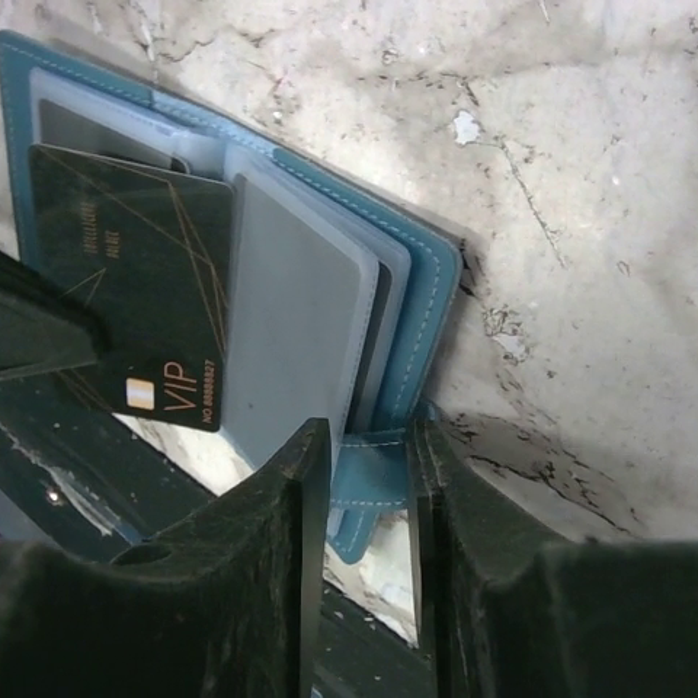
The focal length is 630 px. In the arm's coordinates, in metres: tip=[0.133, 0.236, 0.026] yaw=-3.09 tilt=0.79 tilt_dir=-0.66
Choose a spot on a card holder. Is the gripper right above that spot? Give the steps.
Card holder: pixel (370, 468)
Going straight down, the gripper lands at: (380, 424)
Error right in the picture: about -0.003 m
Error up in the picture: about -0.013 m
Picture right, in the arm's axes = (cos(yaw), sin(yaw)) = (cos(-3.09), sin(-3.09)) = (-0.999, -0.052)
Picture up, in the arm's axes = (-sin(yaw), cos(yaw)) = (0.052, -0.999)
Move = error right * picture right + error up * picture up = -0.003 * (-0.999, -0.052) + (-0.013) * (0.052, -0.999) = (0.002, 0.013) m
Target = tip + move = (0.133, 0.236) + (0.002, 0.013) = (0.135, 0.249) m
Length of the move = sqrt(0.002^2 + 0.013^2) = 0.013 m
Lined up (within 0.02 m)? 0.013 < 0.02, so yes
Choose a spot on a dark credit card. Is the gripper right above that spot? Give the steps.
Dark credit card: pixel (130, 218)
Going straight down, the gripper lands at: (380, 424)
Error right in the picture: about -0.074 m
Error up in the picture: about 0.043 m
Picture right, in the arm's axes = (cos(yaw), sin(yaw)) = (cos(-3.09), sin(-3.09)) = (-0.999, -0.052)
Picture up, in the arm's axes = (-sin(yaw), cos(yaw)) = (0.052, -0.999)
Move = error right * picture right + error up * picture up = -0.074 * (-0.999, -0.052) + 0.043 * (0.052, -0.999) = (0.076, -0.039) m
Target = tip + move = (0.133, 0.236) + (0.076, -0.039) = (0.209, 0.197) m
Length of the move = sqrt(0.076^2 + (-0.039)^2) = 0.085 m
Lined up (within 0.02 m)? 0.085 >= 0.02, so no
